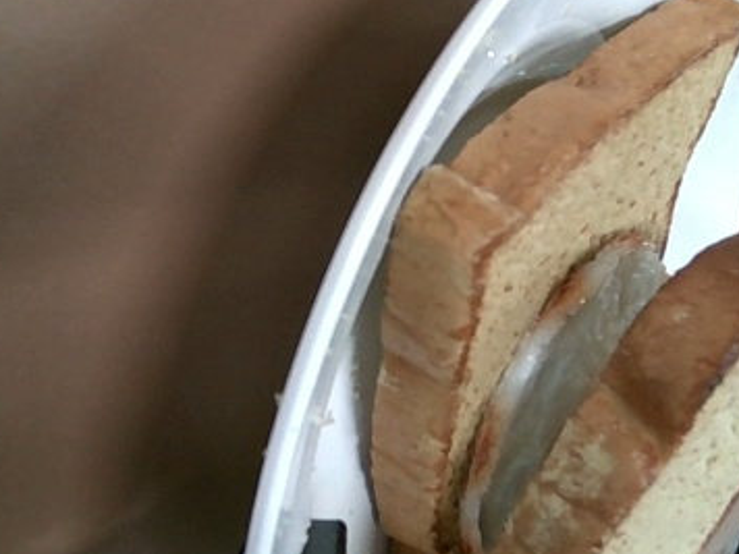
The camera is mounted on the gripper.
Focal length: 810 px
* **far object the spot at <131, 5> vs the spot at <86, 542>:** the spot at <86, 542>
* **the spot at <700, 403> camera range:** 131 mm
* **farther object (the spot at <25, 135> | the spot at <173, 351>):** the spot at <173, 351>
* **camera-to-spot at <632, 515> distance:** 137 mm
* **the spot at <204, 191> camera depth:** 124 mm
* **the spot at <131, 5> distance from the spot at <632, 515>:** 112 mm
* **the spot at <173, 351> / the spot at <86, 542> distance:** 33 mm
